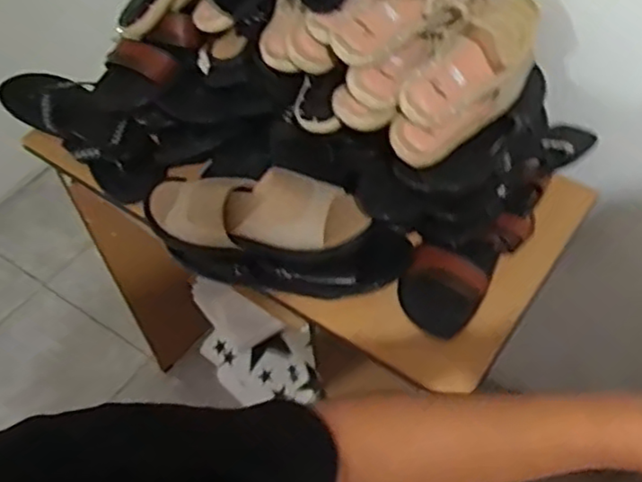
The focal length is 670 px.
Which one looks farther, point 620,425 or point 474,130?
point 474,130

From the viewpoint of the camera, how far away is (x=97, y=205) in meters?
1.162

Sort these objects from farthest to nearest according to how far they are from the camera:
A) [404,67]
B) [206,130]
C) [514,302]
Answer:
[206,130]
[514,302]
[404,67]

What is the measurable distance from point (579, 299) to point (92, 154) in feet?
2.381

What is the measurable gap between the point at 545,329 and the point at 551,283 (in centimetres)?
7.1

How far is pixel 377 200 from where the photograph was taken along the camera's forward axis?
800 mm

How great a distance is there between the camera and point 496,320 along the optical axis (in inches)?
31.78

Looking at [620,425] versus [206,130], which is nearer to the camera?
[620,425]

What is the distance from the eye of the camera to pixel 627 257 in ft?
2.957

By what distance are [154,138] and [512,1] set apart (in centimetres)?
53.6

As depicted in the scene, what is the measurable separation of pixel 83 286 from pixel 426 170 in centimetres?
124.4

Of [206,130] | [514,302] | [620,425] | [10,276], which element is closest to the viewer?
[620,425]

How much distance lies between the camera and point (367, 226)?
0.798 meters

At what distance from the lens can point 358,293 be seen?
0.822 m

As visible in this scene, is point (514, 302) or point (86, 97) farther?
point (86, 97)

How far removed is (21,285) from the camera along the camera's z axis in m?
1.692

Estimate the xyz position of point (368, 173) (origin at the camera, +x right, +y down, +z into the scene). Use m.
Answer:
(0.058, -0.083, 0.813)

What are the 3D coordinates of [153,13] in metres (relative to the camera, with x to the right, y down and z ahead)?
(-0.216, -0.293, 0.870)

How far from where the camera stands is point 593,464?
0.344 meters

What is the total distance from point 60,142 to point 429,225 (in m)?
0.567

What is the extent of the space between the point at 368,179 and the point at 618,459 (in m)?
0.522

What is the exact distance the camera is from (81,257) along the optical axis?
1738 mm

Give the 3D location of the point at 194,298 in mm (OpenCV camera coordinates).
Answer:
(-256, 116, 1366)
